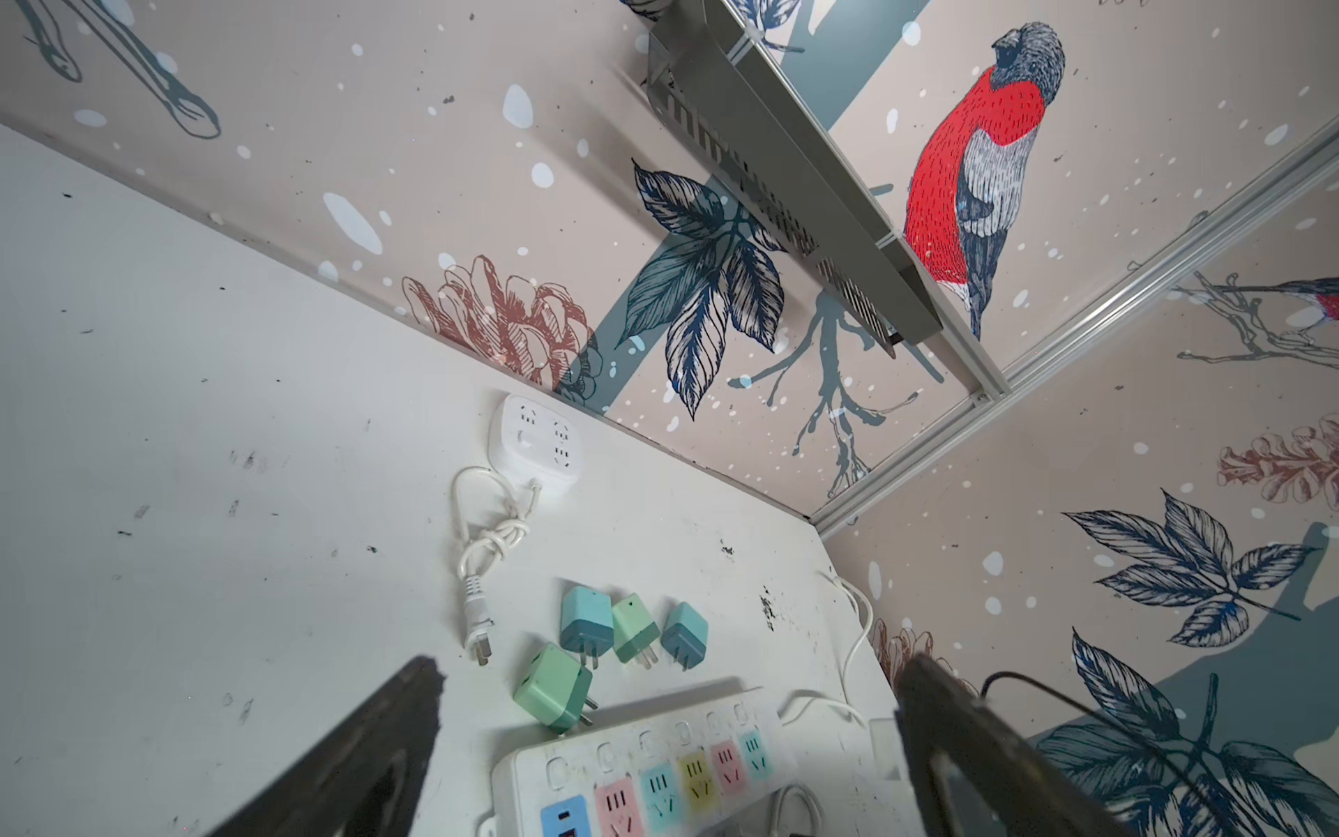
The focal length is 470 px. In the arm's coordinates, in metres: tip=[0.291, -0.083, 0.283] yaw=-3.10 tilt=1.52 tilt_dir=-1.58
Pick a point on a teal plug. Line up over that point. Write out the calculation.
Teal plug: pixel (588, 608)
Where the gripper would land: below the image
Offset right in the image ≈ 0.119 m
Offset up in the image ≈ 0.215 m
Image right, in the arm's axes = (cos(yaw), sin(yaw)) = (cos(-3.10), sin(-3.10)) = (-0.999, -0.042)
Image up, in the arm's axes = (-sin(yaw), cos(yaw)) = (0.042, -0.999)
Move = offset right * image right + offset up * image up = 0.119 * (-0.999, -0.042) + 0.215 * (0.042, -0.999) = (-0.110, -0.220) m
Target = tip + move = (0.291, -0.083) + (-0.110, -0.220) = (0.181, -0.303) m
Distance to move = sqrt((-0.110)^2 + (-0.220)^2) = 0.246 m
Lined up to begin with (within 0.02 m)? 0.246 >= 0.02, so no
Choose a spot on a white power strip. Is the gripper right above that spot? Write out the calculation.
White power strip: pixel (662, 774)
Where the gripper would land: below the image
Offset right in the image ≈ 0.203 m
Offset up in the image ≈ 0.119 m
Image right, in the arm's axes = (cos(yaw), sin(yaw)) = (cos(-3.10), sin(-3.10)) = (-0.999, -0.042)
Image up, in the arm's axes = (-sin(yaw), cos(yaw)) = (0.042, -0.999)
Move = offset right * image right + offset up * image up = 0.203 * (-0.999, -0.042) + 0.119 * (0.042, -0.999) = (-0.198, -0.127) m
Target = tip + move = (0.291, -0.083) + (-0.198, -0.127) = (0.093, -0.210) m
Distance to move = sqrt((-0.198)^2 + (-0.127)^2) = 0.235 m
Lined up (within 0.02 m)? 0.235 >= 0.02, so no
